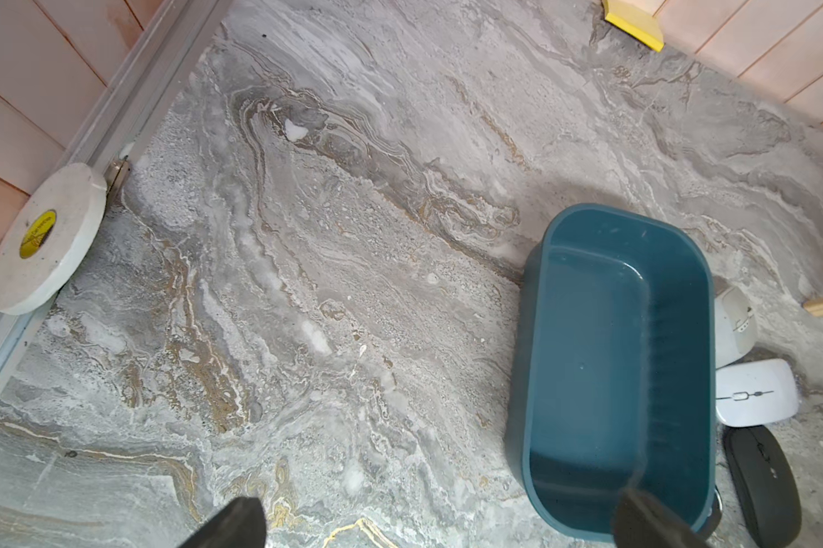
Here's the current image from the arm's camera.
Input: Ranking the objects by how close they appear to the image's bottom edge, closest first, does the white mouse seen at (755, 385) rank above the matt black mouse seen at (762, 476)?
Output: no
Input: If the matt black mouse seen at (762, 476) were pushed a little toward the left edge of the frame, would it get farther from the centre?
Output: no
